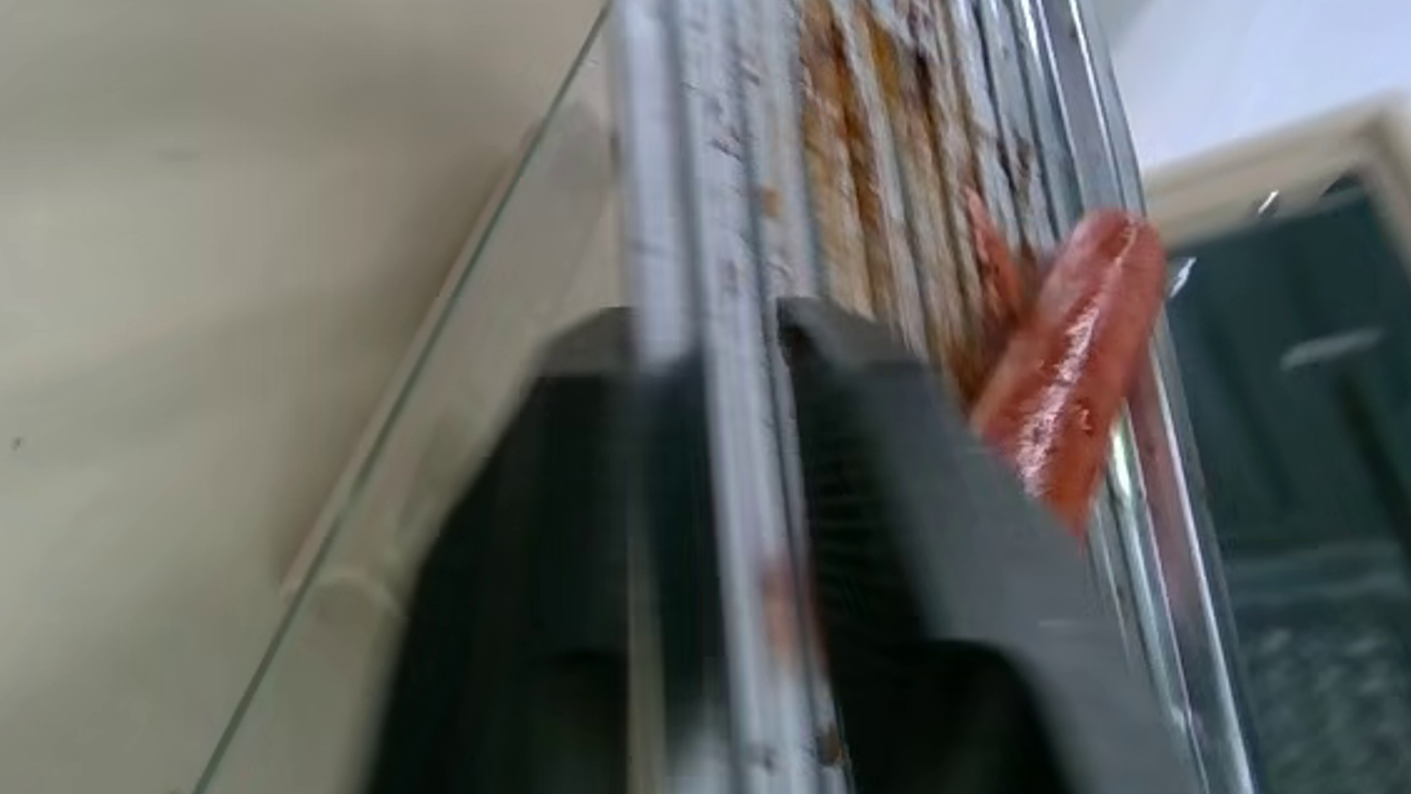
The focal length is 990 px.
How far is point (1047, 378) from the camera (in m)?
0.14
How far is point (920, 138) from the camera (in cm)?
15.6
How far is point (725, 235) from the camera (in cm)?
10.0
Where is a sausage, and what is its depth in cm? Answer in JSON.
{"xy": [1070, 358], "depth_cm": 14.0}
